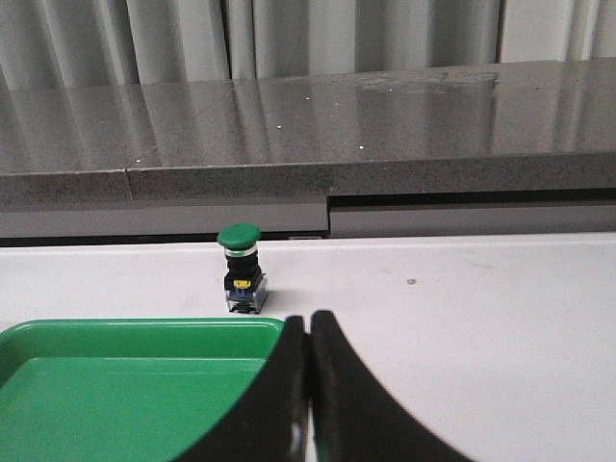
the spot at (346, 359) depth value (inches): 4
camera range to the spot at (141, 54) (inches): 40
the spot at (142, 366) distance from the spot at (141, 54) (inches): 32
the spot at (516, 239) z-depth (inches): 21
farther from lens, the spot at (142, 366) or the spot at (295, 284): spot at (295, 284)
